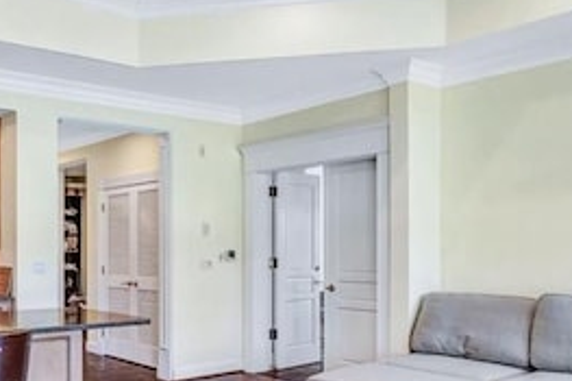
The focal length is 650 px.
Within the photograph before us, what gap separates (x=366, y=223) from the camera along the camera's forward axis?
5961 mm

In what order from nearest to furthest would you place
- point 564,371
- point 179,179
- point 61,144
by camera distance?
point 564,371 < point 179,179 < point 61,144

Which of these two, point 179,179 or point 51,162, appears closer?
point 51,162

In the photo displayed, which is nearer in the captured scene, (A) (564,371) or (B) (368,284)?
(A) (564,371)

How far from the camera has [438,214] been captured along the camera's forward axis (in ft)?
18.1

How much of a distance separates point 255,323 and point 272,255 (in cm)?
71

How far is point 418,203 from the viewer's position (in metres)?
5.34

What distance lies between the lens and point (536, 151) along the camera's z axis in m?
5.06

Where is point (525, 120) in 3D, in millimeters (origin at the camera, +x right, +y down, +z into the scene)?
(1624, -459, 5121)

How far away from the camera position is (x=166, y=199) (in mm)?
6135

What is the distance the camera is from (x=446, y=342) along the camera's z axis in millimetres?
4942

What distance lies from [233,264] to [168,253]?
0.81m

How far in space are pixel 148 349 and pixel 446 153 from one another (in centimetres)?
356

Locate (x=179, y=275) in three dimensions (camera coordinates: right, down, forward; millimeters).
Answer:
(-1023, 810, 6080)

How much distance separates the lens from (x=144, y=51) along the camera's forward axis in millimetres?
4905

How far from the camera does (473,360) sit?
478 cm

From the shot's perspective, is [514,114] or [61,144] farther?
[61,144]

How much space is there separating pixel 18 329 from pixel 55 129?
8.43ft

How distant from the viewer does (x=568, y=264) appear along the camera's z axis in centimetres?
483

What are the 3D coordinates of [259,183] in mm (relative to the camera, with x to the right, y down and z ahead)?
(-295, -52, 6662)

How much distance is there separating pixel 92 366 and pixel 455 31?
4.74 m

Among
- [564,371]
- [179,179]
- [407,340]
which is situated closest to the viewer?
[564,371]

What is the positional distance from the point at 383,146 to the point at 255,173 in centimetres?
155
